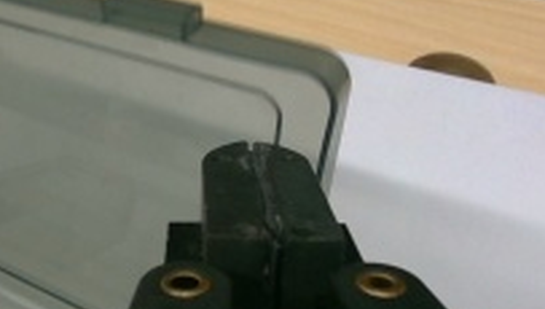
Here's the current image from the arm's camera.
In the real scene, pixel (503, 208) and pixel (428, 25) are separated by 5 inches, point to point.
The distance between the lens and pixel (189, 116) is 5 inches.
Measured from the camera, pixel (503, 208) sits behind pixel (87, 280) by 3 inches.
